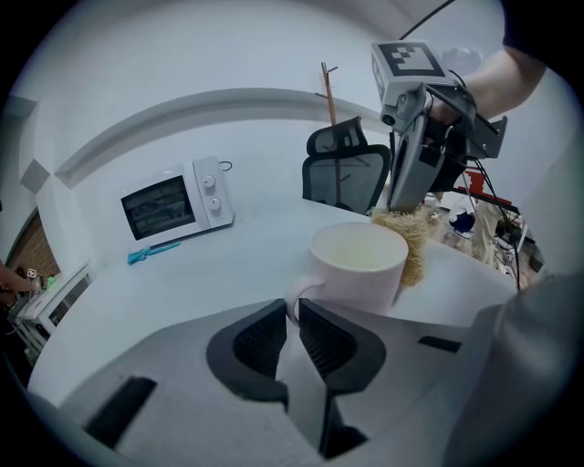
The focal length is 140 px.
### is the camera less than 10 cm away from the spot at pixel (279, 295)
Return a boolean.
false

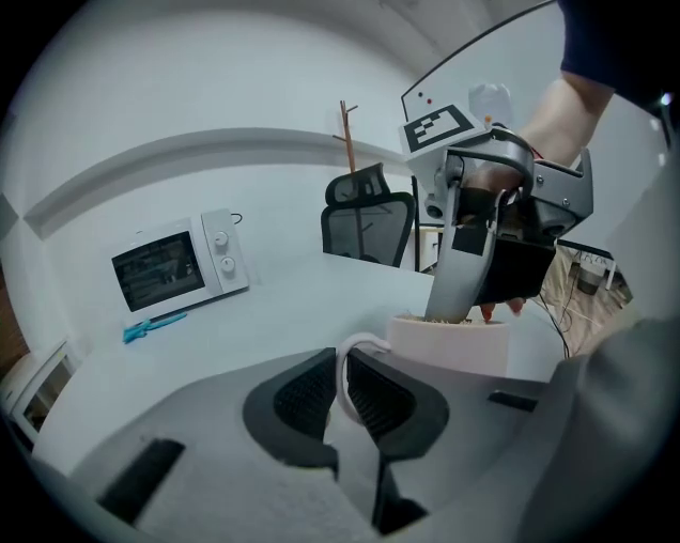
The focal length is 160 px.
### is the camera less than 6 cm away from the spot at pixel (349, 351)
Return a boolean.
false

